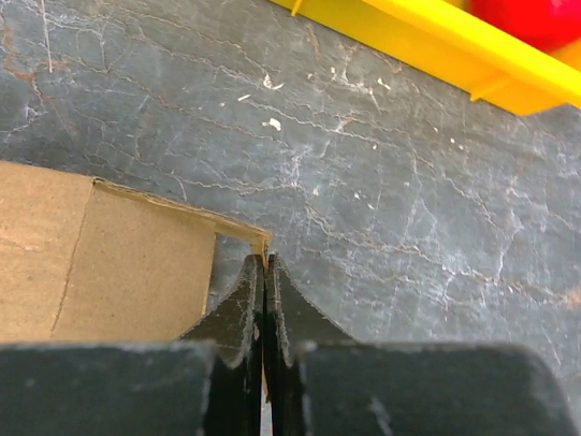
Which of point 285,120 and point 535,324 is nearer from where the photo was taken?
point 285,120

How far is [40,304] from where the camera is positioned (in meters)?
0.11

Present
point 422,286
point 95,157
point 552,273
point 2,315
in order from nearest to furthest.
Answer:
point 2,315 → point 95,157 → point 422,286 → point 552,273

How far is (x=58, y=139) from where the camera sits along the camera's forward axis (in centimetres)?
21.1

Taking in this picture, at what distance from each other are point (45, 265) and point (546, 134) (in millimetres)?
313

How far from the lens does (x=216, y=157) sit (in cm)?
23.2

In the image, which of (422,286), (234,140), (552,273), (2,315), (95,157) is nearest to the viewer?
(2,315)

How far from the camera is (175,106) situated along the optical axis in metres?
0.23

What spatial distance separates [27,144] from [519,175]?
0.30 m

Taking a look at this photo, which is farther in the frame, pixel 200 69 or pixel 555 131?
pixel 555 131

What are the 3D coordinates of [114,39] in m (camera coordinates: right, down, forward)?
(-0.096, -0.098, 0.223)

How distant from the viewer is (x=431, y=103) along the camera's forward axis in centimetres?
27.2

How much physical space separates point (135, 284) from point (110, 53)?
0.16 metres

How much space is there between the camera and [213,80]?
0.772 feet

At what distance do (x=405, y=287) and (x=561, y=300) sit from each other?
115mm

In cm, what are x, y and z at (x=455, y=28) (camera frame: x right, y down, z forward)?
(8.1, -9.3, 20.7)

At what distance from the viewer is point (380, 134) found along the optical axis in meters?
0.26

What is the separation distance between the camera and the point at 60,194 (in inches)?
4.56

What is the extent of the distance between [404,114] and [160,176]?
0.505 feet

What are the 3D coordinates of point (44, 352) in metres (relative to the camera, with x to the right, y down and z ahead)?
(-0.020, 0.011, 0.033)

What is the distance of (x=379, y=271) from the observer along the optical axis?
252 millimetres

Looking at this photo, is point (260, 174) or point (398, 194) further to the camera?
point (398, 194)

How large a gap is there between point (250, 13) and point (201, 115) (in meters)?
0.07
